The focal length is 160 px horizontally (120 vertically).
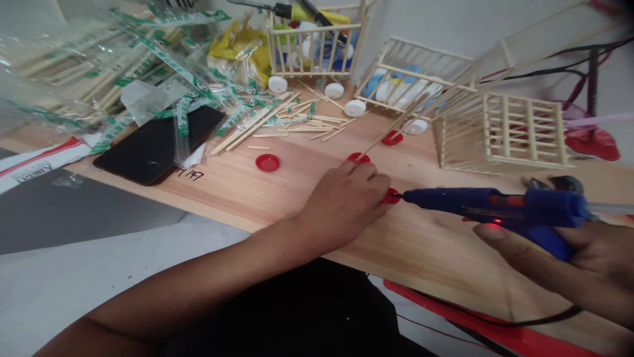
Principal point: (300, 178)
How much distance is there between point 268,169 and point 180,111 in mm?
151

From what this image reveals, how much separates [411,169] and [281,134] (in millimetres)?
214

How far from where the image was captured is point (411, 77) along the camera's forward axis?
19.4 centimetres

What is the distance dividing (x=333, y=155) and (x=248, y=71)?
0.709 feet

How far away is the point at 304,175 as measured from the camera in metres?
0.222

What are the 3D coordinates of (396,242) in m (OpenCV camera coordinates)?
(0.118, 0.105, 0.194)

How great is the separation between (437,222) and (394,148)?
0.503 ft

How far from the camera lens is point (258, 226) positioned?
0.189 metres

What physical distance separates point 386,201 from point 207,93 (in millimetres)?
310

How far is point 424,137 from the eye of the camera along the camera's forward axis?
0.876ft

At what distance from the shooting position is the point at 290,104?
26.8cm

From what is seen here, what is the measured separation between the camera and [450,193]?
139 mm

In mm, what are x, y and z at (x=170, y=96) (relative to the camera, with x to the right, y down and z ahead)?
(-185, -155, 223)

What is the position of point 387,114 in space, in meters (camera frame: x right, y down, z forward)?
(0.153, -0.151, 0.278)

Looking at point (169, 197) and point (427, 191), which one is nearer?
point (427, 191)

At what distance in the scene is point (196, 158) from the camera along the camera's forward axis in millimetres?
213

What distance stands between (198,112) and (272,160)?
5.60 inches

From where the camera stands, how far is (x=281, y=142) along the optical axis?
0.238 metres

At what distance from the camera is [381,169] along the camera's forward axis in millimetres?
240
